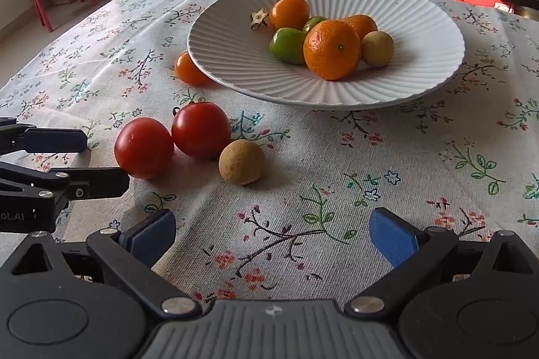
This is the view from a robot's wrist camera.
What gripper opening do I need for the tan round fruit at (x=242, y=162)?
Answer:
About 25 millimeters, judging by the image.
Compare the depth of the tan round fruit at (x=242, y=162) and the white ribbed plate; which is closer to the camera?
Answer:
The nearer one is the tan round fruit.
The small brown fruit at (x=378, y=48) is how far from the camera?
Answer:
206 millimeters from the camera.
